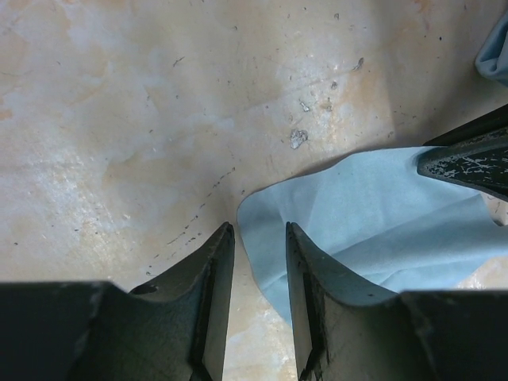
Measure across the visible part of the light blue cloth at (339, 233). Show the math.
True span: about 13.5 cm
Opposite edges: (247, 253), (483, 203)
Apparent span = sqrt((483 - 247)^2 + (253 - 203)^2) = 241 px
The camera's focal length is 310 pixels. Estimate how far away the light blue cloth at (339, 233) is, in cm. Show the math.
Depth = focal length * true span / apparent span = 310 * 13.5 / 241 = 17.4 cm
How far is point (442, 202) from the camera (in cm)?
17.0
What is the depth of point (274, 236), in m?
0.158
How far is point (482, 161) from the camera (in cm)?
12.9
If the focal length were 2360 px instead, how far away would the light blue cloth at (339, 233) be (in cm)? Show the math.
Depth = focal length * true span / apparent span = 2360 * 13.5 / 241 = 132.2 cm
